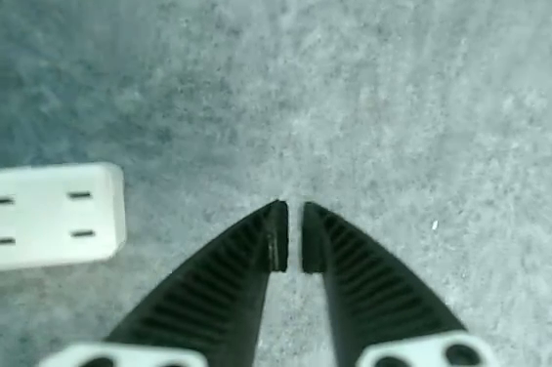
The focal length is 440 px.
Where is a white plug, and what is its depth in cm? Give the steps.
Location: (62, 211)
Opposite edges: (58, 165), (63, 264)
Span in the image = √((63 - 58)² + (264 - 165)²) = 99 px
Real span ≈ 3.1 cm
Depth = focal length · real span / span in the image = 440 · 3.1 / 99 = 13.8 cm
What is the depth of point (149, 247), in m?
0.158
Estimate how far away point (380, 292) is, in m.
0.091
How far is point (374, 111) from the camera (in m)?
0.156
